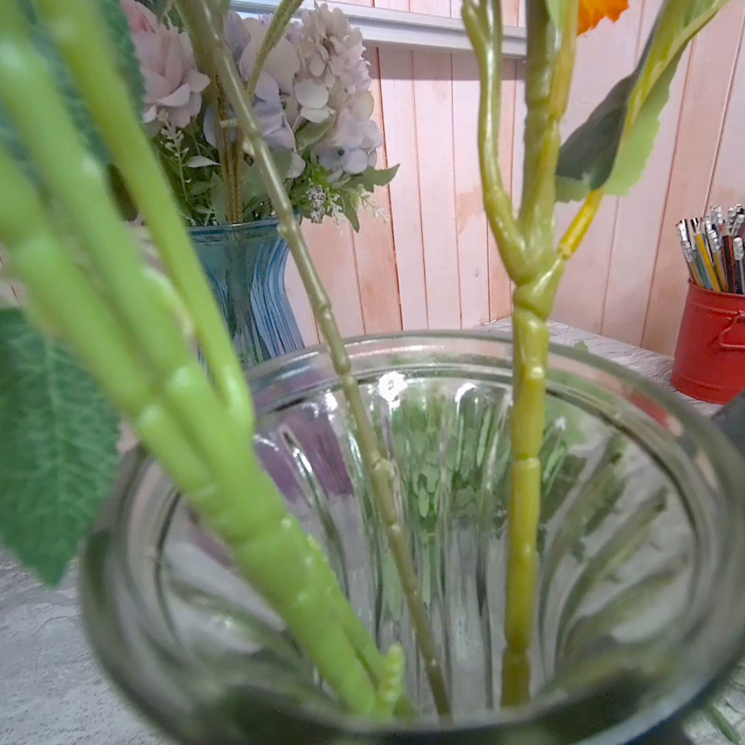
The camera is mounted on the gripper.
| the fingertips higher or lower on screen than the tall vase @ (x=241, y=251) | lower |
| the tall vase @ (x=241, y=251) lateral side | left |
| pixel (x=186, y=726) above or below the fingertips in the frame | below |
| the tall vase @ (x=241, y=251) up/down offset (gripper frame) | up: 3.1 centimetres |
